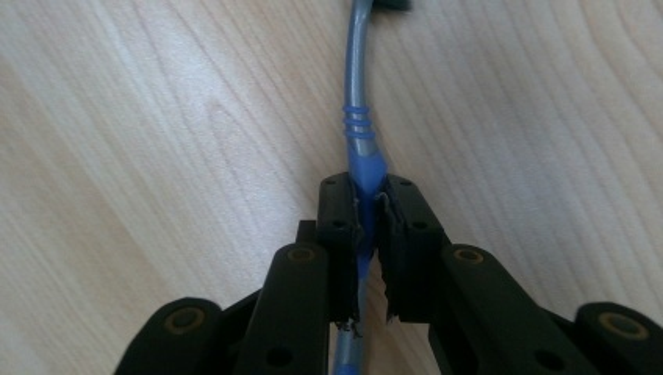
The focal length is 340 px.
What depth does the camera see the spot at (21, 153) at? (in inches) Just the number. 4.2
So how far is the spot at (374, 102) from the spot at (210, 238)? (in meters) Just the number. 0.069
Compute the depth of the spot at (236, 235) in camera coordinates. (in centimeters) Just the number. 11.2
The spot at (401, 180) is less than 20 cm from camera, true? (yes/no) yes
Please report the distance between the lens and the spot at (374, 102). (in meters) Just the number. 0.103
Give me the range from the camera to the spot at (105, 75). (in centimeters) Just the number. 10.1
